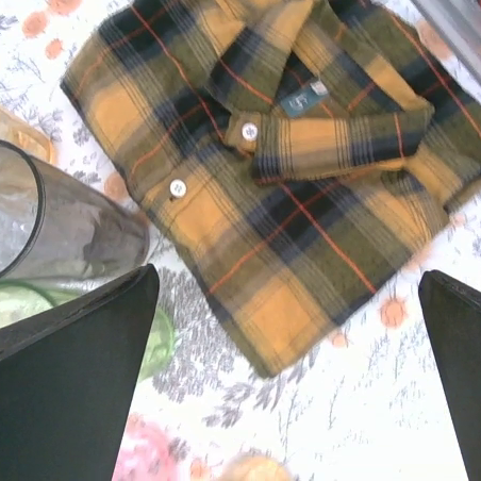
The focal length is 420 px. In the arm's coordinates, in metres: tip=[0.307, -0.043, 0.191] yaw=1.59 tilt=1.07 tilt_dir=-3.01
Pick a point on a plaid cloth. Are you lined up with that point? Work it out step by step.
Plaid cloth: at (296, 214)
Going straight down, the gripper lands at: (334, 291)
Gap right in the image ≈ -0.025 m
Gap up in the image ≈ 0.053 m
Image right, in the arm's axes = (cos(yaw), sin(yaw)) = (cos(1.59), sin(1.59)) = (-0.019, 1.000)
Image up, in the arm's axes = (-sin(yaw), cos(yaw)) = (-1.000, -0.019)
Move = gap right * image right + gap up * image up = -0.025 * (-0.019, 1.000) + 0.053 * (-1.000, -0.019) = (-0.053, -0.026) m
Target = tip + move = (0.307, -0.043) + (-0.053, -0.026) = (0.254, -0.069) m
Length of the move = sqrt((-0.053)^2 + (-0.026)^2) = 0.059 m
Lined up (within 0.02 m)? 0.059 >= 0.02, so no
